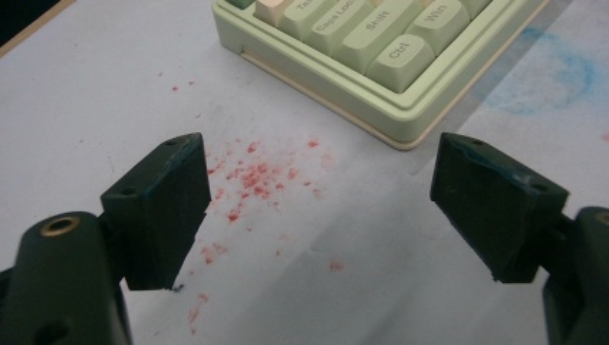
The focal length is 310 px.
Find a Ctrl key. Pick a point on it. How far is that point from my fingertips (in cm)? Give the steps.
Where the fingertips would meet: pixel (318, 159), depth ≈ 10.8 cm
Ctrl key: pixel (404, 59), depth ≈ 11.9 cm
Forward = object depth - fingertip depth = 11.9 - 10.8 = 1.1 cm
Right of the fingertips ≈ 3.3 cm
Down from the fingertips ≈ -3.9 cm
Distance = sqrt(forward^2 + right^2 + down^2) = sqrt(1.1^2 + 3.3^2 + (-3.9)^2) = 5.2 cm
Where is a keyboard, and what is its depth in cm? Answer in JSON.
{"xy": [385, 58], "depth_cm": 12.2}
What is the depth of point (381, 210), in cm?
12.4
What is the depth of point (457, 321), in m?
0.10
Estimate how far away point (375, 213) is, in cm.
12.5
